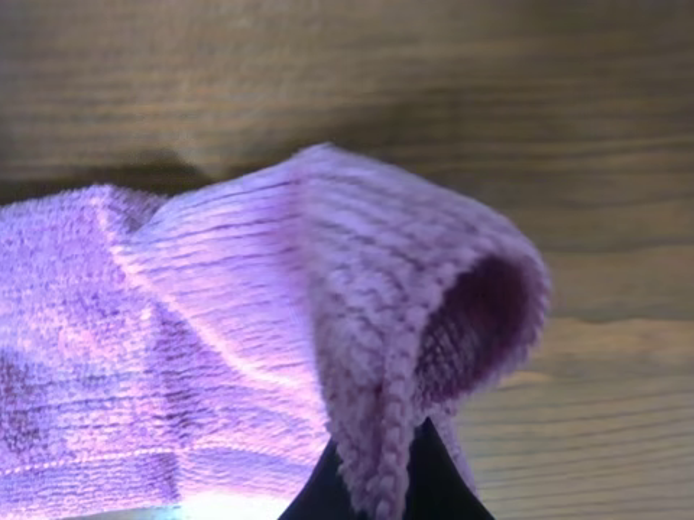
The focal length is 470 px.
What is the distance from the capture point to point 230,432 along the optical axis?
0.163m

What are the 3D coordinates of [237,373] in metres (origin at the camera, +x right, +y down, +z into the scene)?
(-0.037, 0.039, 0.162)

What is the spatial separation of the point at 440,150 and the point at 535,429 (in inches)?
4.28

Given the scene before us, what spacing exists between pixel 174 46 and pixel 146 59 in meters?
0.012

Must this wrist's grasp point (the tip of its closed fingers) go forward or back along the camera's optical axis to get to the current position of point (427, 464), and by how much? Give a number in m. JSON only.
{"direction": "back", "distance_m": 0.030}

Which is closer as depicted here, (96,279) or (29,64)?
(96,279)

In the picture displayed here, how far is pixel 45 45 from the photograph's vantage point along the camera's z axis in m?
0.186

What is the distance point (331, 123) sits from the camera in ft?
0.580

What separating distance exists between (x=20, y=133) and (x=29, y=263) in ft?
0.180

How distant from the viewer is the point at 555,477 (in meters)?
0.166

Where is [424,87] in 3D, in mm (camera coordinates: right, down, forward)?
(29, -65, 174)

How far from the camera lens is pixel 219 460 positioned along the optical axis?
0.164 meters

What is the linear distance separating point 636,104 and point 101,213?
0.196 m

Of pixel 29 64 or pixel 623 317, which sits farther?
pixel 29 64

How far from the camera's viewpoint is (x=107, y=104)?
7.23 inches

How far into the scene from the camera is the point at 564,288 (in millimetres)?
168

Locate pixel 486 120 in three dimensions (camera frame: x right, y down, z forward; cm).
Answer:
(5.2, -5.2, 17.2)

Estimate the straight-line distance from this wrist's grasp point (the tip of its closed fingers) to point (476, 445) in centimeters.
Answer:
9.2

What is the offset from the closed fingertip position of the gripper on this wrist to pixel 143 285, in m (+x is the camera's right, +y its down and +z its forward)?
(-0.074, -0.026, 0.068)

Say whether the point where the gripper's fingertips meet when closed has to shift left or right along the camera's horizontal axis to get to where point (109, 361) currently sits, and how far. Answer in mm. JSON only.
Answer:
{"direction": "left", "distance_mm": 88}

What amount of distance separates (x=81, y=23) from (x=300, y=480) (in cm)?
18.9

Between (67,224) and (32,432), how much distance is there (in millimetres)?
74

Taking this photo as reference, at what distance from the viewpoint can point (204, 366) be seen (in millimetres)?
164

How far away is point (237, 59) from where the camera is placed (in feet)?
0.592
